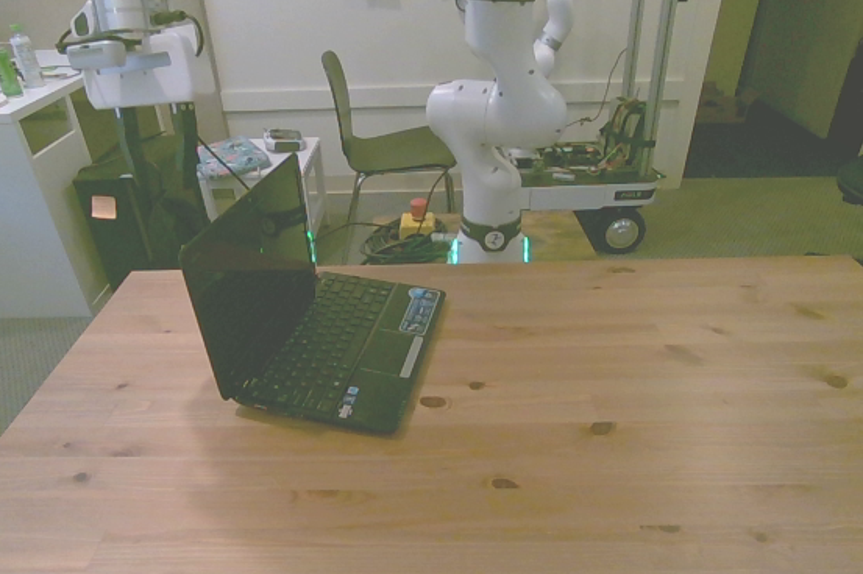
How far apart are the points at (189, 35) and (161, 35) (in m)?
0.033
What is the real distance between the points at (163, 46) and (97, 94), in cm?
14.8
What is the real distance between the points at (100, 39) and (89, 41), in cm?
2.1
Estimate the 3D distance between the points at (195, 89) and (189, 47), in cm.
4.4
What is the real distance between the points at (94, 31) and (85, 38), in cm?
3.6
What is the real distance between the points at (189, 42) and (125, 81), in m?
0.115
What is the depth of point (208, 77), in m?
0.696
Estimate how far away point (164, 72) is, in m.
0.692
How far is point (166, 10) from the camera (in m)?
0.705
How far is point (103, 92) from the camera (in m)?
0.761
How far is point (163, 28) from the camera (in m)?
0.675
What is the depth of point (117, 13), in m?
0.676
